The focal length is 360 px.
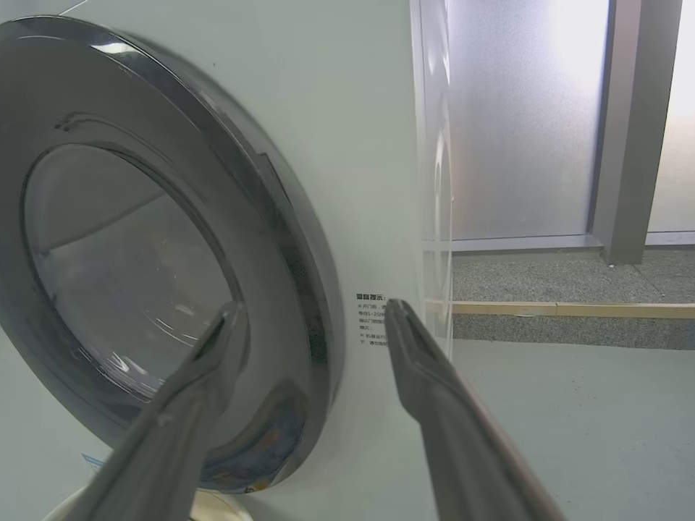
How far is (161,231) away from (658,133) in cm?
115.8

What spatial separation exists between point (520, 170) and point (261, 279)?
3.548 feet

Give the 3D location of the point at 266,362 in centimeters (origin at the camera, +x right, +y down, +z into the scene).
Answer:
(-6.8, 8.5, 29.3)

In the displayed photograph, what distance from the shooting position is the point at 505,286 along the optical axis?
1023 mm

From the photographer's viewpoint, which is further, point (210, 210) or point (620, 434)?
point (620, 434)

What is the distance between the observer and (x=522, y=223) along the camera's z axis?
1.184 m

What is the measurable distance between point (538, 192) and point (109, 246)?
1150mm

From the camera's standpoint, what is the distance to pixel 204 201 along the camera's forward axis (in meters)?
0.249

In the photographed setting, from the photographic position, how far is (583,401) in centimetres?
77.4

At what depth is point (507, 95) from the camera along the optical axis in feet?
3.432

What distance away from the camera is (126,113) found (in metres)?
0.234

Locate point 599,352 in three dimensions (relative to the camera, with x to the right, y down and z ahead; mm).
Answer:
(610, 224, 906)

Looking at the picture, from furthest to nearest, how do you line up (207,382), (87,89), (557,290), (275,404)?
(557,290)
(275,404)
(87,89)
(207,382)

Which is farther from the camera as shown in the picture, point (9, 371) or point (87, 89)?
point (9, 371)

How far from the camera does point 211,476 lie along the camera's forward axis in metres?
0.371

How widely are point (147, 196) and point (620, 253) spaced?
1202mm

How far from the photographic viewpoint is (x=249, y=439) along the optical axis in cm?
33.7
